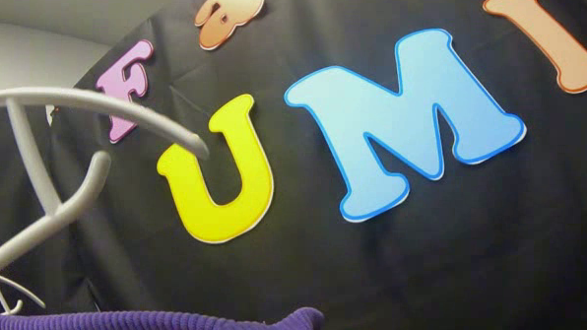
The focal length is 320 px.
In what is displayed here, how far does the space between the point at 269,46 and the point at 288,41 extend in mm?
48

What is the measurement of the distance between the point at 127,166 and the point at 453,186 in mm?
786

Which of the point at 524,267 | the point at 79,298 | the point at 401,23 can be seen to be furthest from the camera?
the point at 79,298

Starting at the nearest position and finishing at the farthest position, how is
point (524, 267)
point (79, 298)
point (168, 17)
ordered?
1. point (524, 267)
2. point (79, 298)
3. point (168, 17)

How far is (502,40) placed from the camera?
0.440 m

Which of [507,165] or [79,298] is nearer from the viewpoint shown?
[507,165]

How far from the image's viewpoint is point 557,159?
0.377 metres

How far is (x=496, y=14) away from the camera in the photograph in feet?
1.467

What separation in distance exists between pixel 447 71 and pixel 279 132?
33.5 centimetres

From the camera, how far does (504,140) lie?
41.5 centimetres

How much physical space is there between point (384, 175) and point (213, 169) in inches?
14.33

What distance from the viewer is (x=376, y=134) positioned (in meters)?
0.499

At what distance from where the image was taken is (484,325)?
36.6 cm

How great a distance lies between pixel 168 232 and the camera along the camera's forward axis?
677 mm

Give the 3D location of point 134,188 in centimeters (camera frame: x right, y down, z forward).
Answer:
(-41.9, 6.3, 76.0)

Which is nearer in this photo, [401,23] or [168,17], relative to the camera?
[401,23]

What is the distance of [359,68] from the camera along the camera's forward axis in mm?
549

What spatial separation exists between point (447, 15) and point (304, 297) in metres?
0.644

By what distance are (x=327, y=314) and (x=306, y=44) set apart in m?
0.587

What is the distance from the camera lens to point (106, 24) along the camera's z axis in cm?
197.1

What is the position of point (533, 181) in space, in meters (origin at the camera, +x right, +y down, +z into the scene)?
(0.370, 0.020, 0.388)

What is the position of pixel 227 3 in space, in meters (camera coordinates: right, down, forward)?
(-0.188, -0.522, 0.778)

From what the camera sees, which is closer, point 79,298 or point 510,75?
point 510,75
